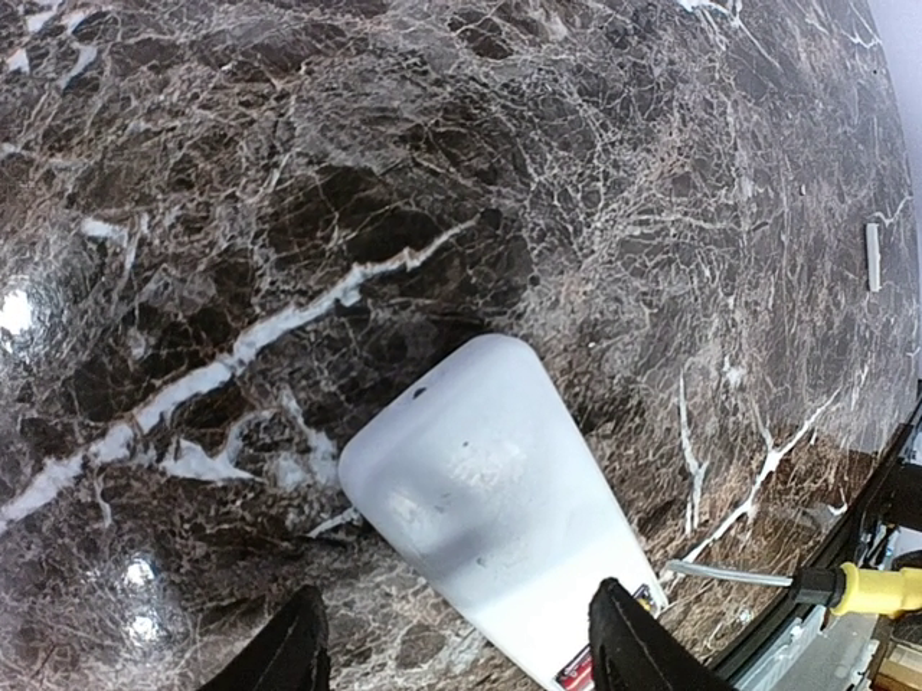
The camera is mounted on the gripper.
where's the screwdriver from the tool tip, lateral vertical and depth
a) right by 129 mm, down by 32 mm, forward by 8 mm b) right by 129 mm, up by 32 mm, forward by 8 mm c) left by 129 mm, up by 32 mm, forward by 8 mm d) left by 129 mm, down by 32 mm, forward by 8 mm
a) right by 129 mm, down by 32 mm, forward by 8 mm
